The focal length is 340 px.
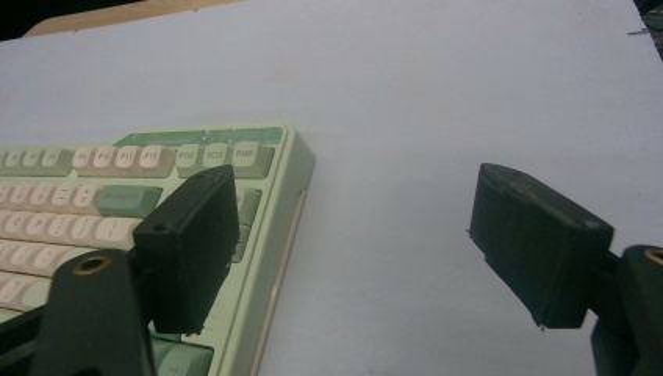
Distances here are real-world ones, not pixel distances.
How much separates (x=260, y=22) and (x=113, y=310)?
0.340 m

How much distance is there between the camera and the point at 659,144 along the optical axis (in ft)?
0.544

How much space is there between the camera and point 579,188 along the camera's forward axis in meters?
0.164

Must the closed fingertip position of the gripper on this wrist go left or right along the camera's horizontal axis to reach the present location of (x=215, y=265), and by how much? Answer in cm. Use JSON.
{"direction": "left", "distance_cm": 3.8}

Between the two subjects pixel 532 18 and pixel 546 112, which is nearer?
pixel 546 112

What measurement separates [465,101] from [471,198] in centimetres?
7.0

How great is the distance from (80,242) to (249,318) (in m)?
0.114

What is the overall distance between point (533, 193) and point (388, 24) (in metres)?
0.240

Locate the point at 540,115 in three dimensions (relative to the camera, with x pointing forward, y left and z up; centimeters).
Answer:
(19.3, -11.9, 4.1)

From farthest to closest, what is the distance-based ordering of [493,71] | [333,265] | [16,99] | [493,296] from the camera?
[16,99], [493,71], [333,265], [493,296]

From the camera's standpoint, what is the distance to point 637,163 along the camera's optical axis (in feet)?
0.535

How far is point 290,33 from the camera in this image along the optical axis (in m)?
0.311

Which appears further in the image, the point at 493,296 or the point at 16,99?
the point at 16,99

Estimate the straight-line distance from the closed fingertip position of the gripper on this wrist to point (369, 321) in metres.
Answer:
0.071

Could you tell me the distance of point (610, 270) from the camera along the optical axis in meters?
0.068

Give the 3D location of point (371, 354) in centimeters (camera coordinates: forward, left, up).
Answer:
(14.8, -1.8, -7.3)

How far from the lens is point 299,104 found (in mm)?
253

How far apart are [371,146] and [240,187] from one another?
0.086m

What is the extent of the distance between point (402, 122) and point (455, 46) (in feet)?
0.260

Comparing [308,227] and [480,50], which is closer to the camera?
[308,227]

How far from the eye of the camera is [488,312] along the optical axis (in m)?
0.145

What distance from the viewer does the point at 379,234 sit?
0.179 m

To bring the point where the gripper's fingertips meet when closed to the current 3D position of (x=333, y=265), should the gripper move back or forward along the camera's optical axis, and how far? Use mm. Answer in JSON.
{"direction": "forward", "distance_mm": 63}

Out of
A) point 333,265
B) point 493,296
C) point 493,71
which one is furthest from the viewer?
point 493,71

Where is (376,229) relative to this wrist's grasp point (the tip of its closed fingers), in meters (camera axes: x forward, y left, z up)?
(0.069, -0.015, -0.016)

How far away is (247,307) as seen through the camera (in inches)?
5.85

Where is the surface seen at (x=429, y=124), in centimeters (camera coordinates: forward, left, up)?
(21.1, -6.1, 3.9)
